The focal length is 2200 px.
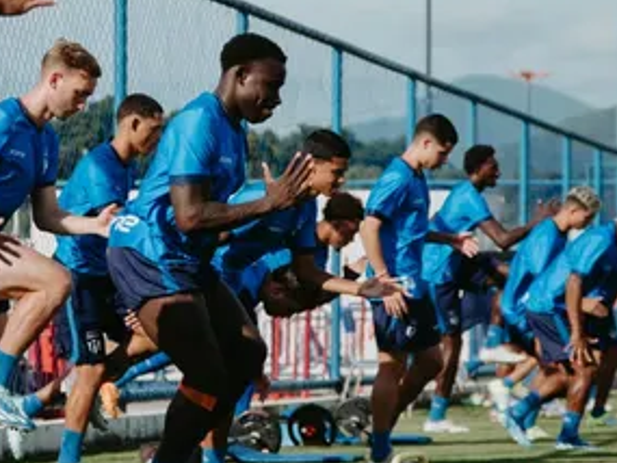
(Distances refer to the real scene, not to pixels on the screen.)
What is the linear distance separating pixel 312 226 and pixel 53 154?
1731 millimetres

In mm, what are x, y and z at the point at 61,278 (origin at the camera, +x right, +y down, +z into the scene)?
(-938, 177, 8375)

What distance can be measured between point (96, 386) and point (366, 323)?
10988mm

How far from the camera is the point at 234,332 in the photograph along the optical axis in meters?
8.44

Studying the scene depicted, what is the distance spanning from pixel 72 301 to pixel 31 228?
402 centimetres

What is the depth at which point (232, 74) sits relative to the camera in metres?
8.06

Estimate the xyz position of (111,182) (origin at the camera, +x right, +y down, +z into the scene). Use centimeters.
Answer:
(-97, -24, 1086)

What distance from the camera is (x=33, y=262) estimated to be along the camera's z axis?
837 cm

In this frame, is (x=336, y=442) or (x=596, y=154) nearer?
(x=336, y=442)

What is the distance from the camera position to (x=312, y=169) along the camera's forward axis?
25.7ft

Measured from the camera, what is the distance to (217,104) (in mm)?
8072

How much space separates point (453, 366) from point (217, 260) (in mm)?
5959

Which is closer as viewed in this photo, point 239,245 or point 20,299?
point 20,299

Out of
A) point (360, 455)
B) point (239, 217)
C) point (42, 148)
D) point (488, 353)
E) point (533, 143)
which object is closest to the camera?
point (239, 217)

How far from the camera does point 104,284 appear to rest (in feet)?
35.9

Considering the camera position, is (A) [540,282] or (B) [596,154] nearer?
(A) [540,282]

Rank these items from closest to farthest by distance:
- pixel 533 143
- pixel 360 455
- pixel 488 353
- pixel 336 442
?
1. pixel 360 455
2. pixel 336 442
3. pixel 488 353
4. pixel 533 143

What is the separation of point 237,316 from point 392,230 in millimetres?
4391

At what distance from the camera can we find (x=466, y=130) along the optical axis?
22.7m

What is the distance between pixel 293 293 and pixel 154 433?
2.78m

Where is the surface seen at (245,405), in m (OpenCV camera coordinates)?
(-0.40, 1.10, 13.96)

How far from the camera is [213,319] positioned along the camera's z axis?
844 cm

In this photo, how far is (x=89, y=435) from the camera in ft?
45.7
